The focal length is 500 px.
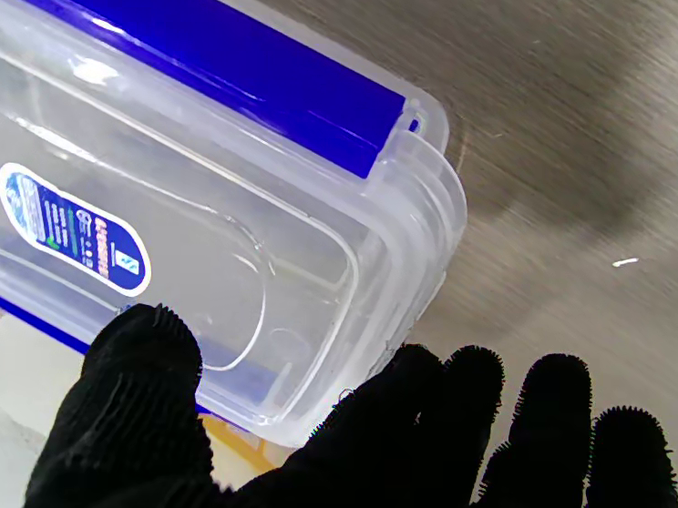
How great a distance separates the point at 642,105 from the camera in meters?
0.133

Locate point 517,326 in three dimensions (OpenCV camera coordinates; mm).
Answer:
(82, 33, 228)

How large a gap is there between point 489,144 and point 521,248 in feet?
0.162

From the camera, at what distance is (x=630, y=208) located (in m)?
0.157

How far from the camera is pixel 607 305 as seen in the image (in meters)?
0.193

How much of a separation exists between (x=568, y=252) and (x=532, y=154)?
0.148ft

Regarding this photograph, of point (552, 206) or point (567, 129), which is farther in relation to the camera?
point (552, 206)

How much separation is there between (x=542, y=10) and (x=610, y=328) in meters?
0.133

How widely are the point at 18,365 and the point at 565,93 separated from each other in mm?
437

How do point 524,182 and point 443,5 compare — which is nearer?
point 443,5

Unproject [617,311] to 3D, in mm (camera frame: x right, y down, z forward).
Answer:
(109, 23, 193)

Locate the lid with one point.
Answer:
[136,160]

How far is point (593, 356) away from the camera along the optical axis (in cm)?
22.0

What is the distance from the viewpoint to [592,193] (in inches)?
6.27

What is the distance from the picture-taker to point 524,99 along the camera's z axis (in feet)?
0.481

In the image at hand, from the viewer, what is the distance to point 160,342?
99mm

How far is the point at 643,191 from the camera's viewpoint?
0.496 ft

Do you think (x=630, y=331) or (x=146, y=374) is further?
(x=630, y=331)
